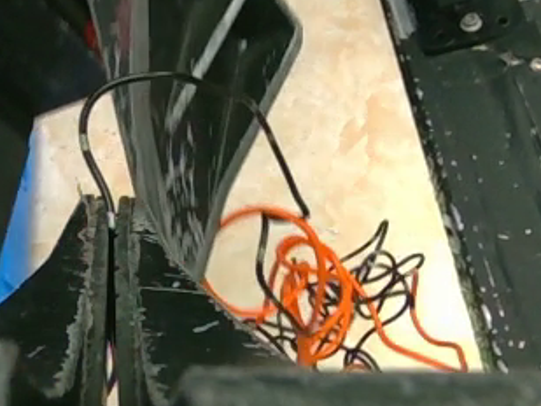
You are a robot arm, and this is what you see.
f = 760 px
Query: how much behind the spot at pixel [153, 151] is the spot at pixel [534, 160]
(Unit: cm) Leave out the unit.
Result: 35
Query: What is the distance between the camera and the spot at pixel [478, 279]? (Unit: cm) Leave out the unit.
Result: 48
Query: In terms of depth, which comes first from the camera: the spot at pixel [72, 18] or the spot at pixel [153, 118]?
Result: spot at pixel [153, 118]
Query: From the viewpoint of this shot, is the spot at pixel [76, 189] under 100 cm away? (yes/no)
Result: yes
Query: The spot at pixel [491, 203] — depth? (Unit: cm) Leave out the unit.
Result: 50
